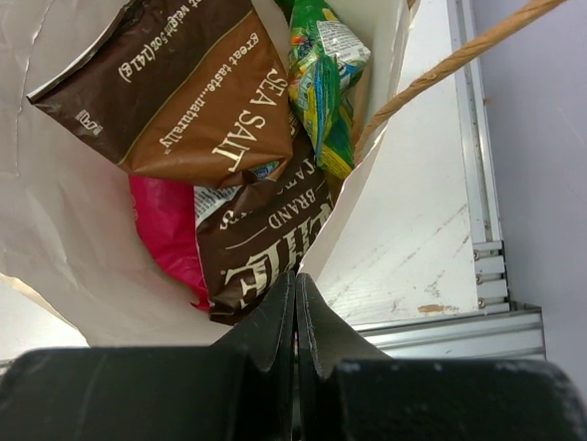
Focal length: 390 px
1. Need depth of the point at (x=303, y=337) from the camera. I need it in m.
Around 0.086 m.
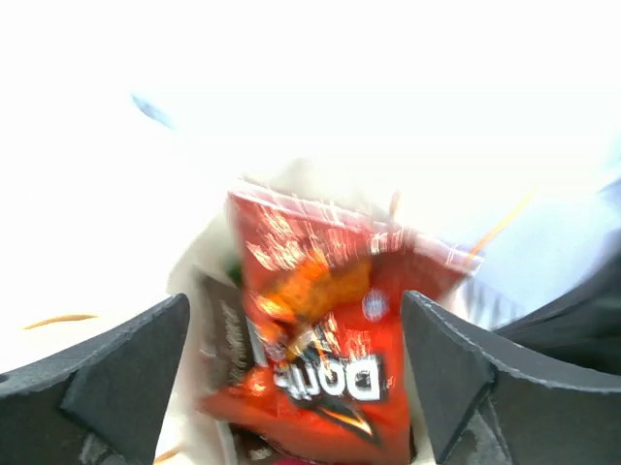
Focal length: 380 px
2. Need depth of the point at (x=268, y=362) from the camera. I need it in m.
Around 0.262 m.
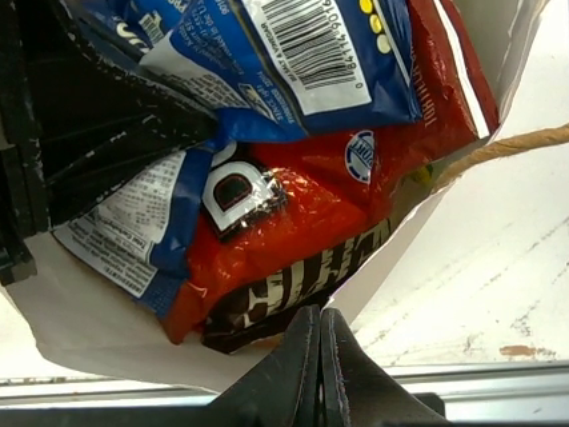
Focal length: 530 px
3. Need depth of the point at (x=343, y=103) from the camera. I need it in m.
Around 0.170 m.
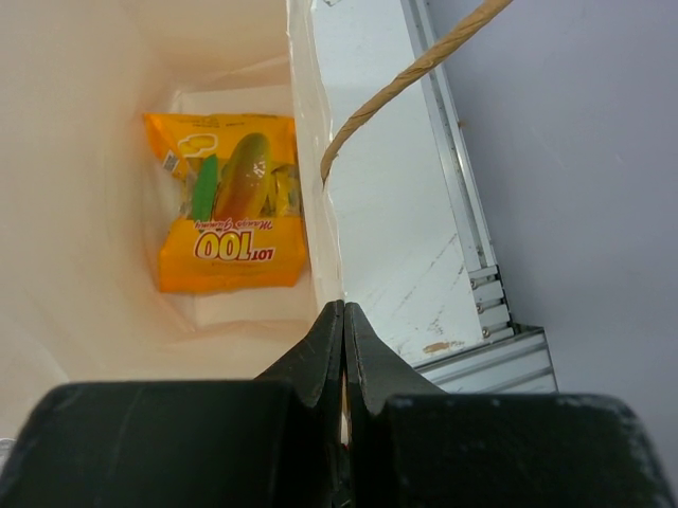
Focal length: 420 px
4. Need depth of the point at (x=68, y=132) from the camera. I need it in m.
Around 0.259 m.
